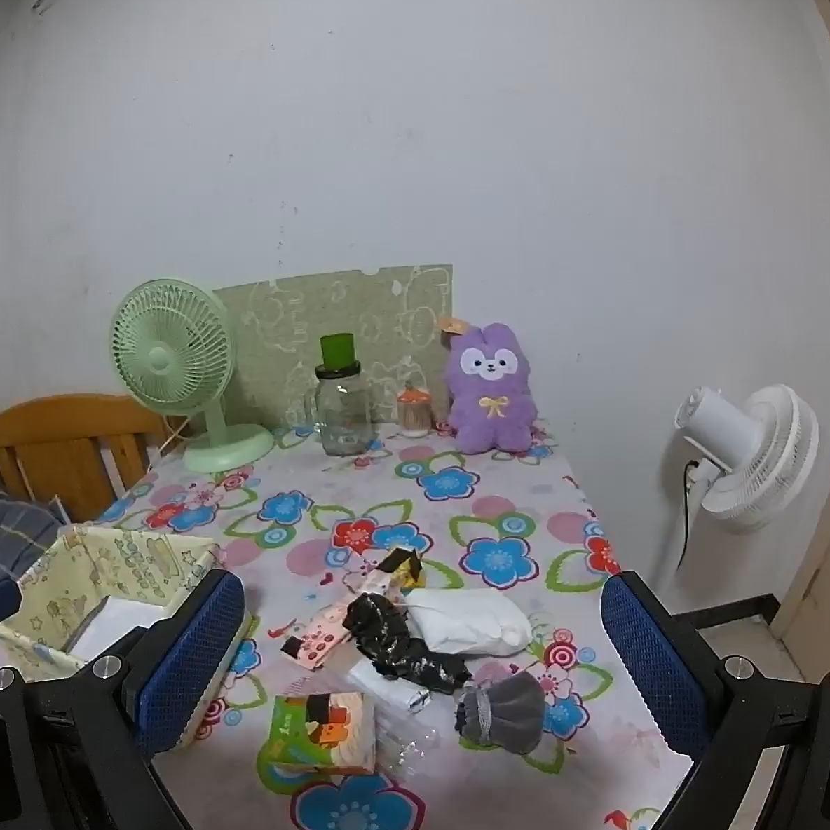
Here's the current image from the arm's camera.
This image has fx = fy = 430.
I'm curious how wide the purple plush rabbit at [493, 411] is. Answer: 12.3cm
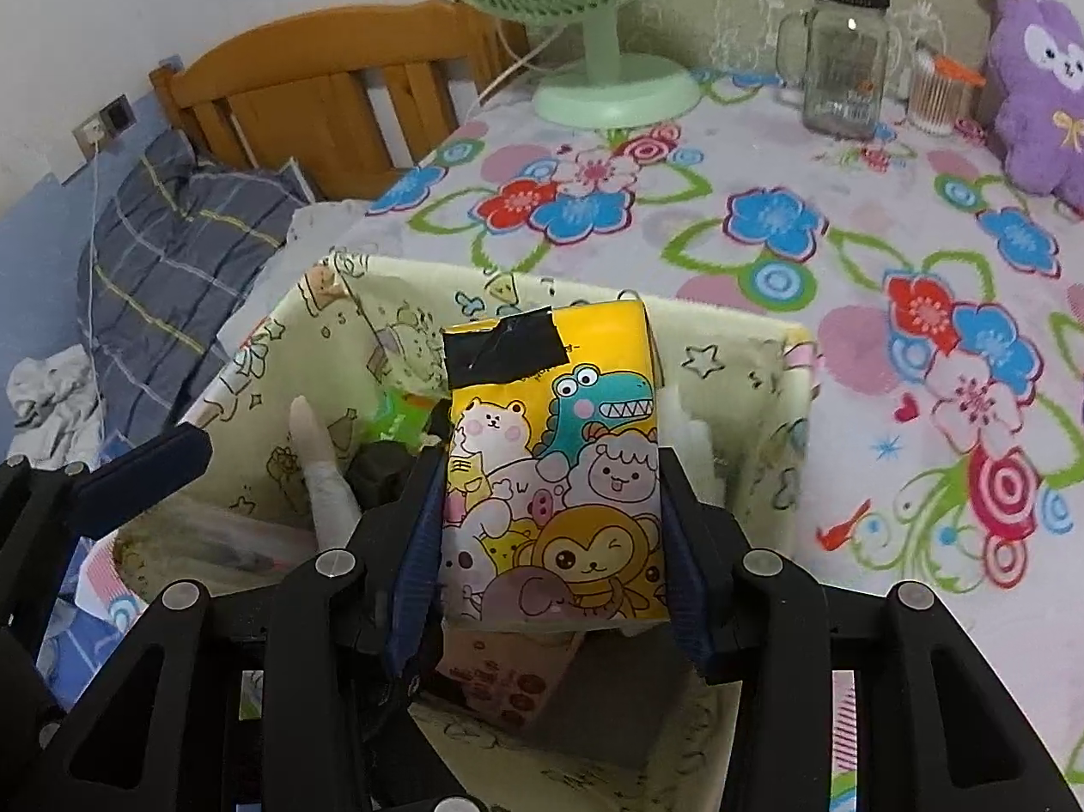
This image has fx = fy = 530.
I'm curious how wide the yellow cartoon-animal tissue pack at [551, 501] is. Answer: 4.4cm
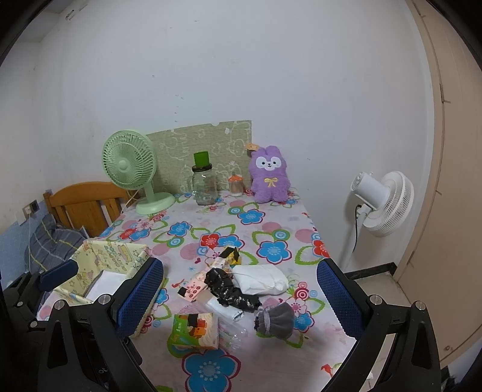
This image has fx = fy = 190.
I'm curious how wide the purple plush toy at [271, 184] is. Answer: 12.3cm
